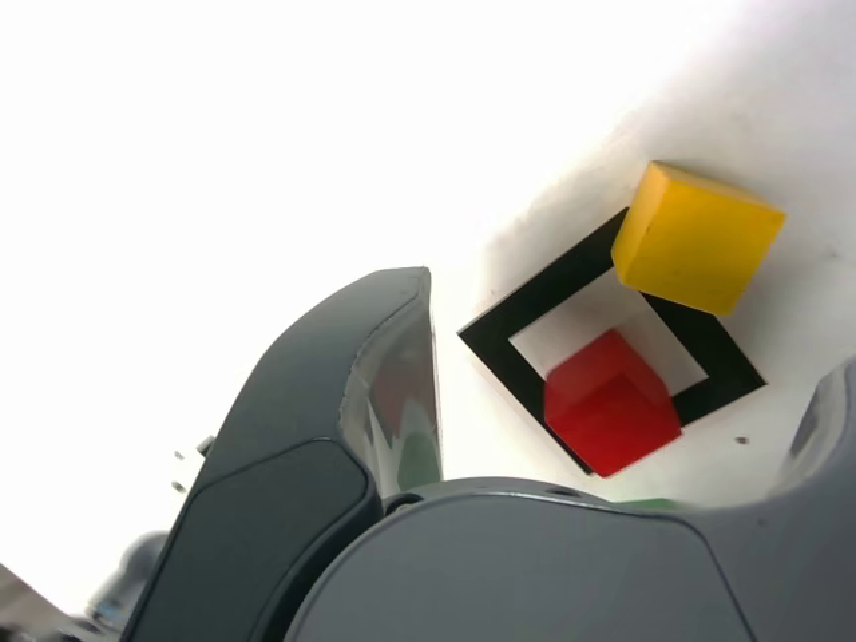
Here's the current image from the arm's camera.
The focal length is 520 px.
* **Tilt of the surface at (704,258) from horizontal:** 2°
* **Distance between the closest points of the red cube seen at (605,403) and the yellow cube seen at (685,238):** 3.3cm
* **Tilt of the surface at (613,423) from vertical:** 85°
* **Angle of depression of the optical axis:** 62°
